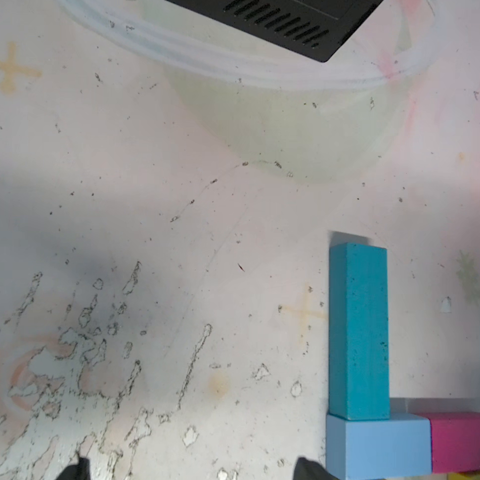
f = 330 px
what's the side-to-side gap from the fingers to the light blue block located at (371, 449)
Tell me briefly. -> Measured left/right from the fingertips, the light blue block located at (371, 449) sits 9.2 cm right.
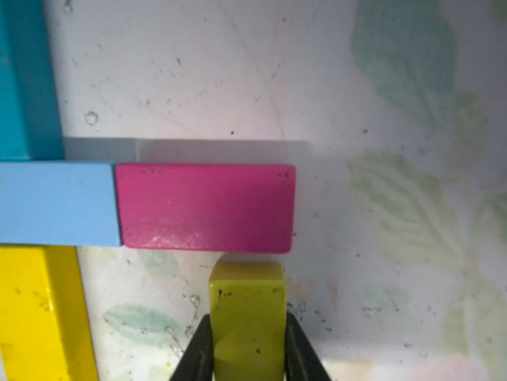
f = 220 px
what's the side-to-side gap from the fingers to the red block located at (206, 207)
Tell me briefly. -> Measured left/right from the fingertips, the red block located at (206, 207) sits 1.6 cm left.
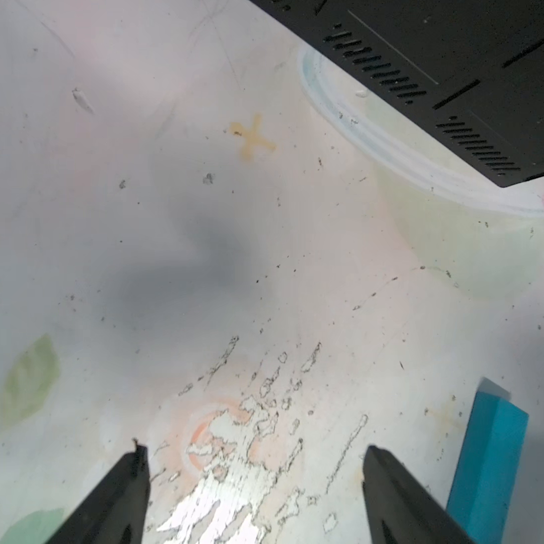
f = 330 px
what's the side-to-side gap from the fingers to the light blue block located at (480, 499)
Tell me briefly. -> Measured left/right from the fingertips, the light blue block located at (480, 499) sits 12.2 cm right.
